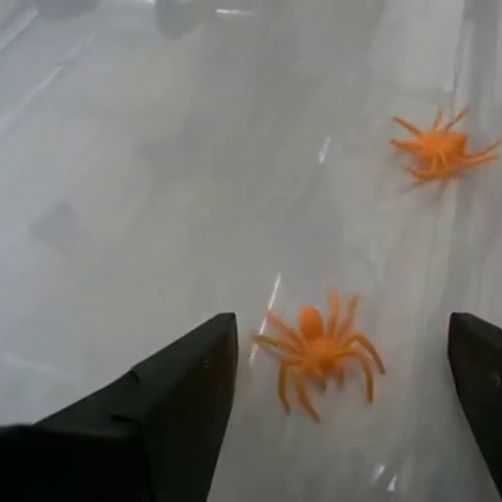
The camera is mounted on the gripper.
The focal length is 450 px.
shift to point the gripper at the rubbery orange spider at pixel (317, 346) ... 0.7 centimetres to the left / 0.3 centimetres down
